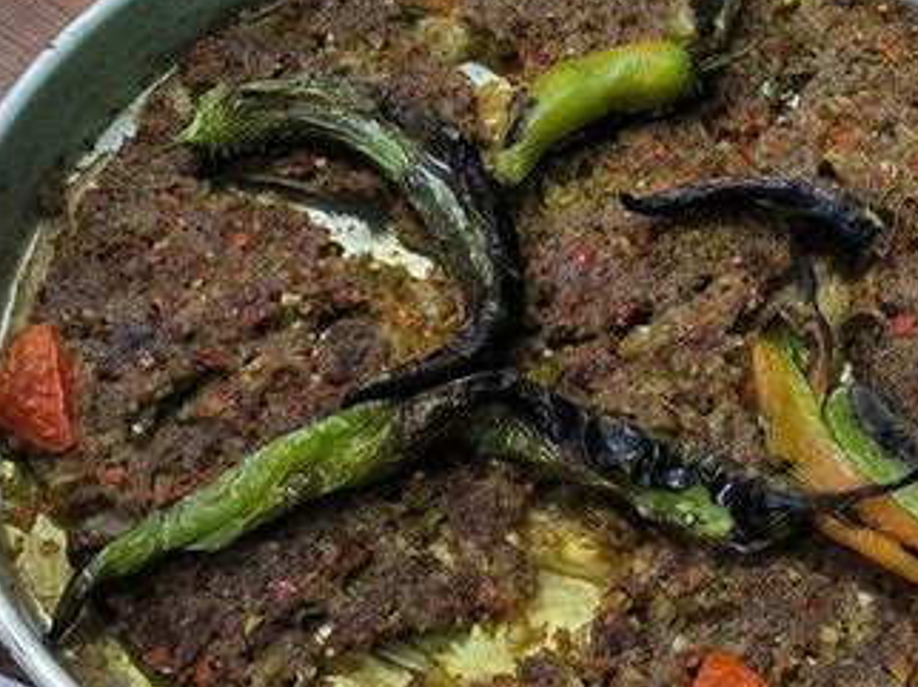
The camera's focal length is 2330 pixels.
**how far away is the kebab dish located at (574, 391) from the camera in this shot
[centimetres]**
approx. 62.0cm

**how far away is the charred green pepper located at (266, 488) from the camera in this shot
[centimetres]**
approx. 58.5cm

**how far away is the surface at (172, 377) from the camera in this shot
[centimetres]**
approx. 61.7cm

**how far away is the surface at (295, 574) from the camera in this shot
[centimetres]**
approx. 58.1cm

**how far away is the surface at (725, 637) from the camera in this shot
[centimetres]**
approx. 57.1cm

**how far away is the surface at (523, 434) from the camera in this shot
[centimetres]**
approx. 59.9cm

